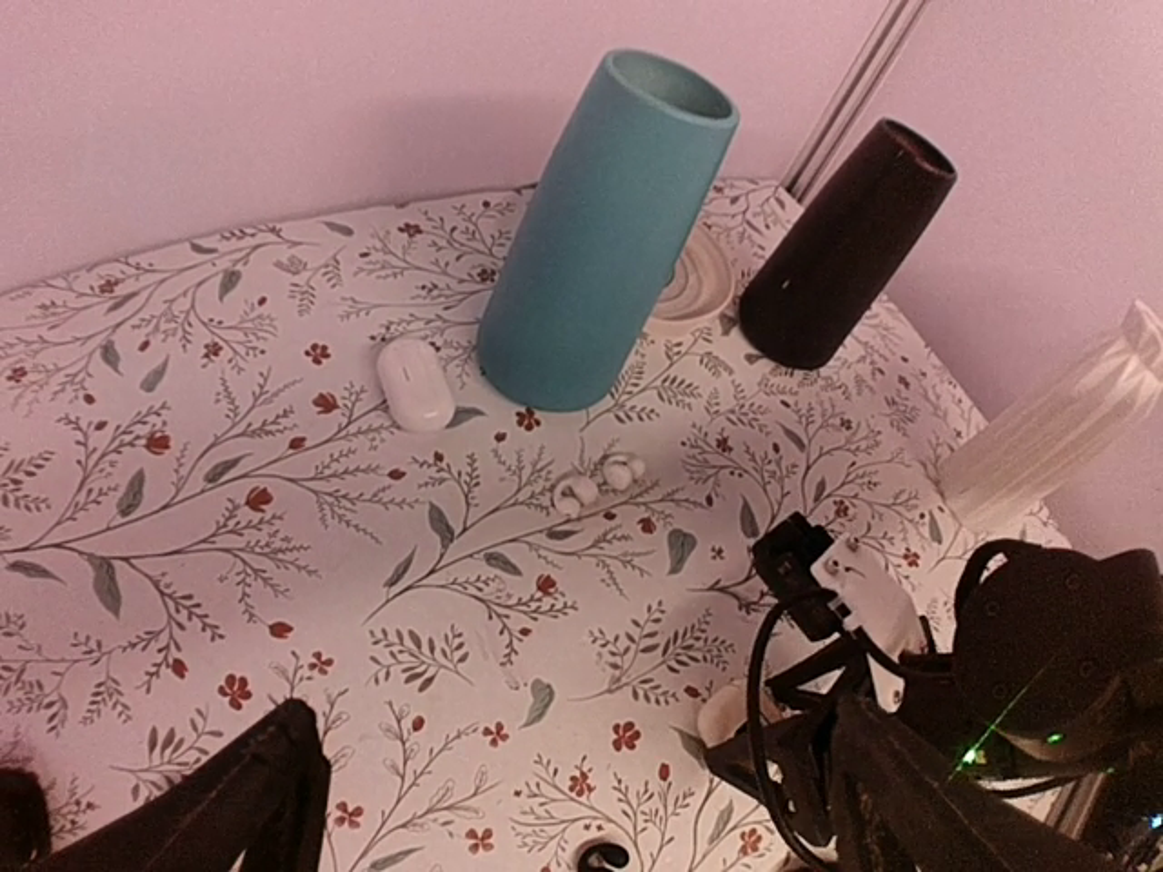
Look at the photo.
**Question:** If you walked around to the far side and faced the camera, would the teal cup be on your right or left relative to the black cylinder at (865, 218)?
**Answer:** Right.

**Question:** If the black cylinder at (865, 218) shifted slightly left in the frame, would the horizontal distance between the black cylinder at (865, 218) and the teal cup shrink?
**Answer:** Yes.

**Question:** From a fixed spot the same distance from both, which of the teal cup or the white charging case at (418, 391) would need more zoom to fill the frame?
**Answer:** The white charging case.

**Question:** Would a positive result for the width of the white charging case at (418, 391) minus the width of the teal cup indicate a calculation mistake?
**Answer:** Yes.

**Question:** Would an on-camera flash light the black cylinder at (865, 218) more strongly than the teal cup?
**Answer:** No.

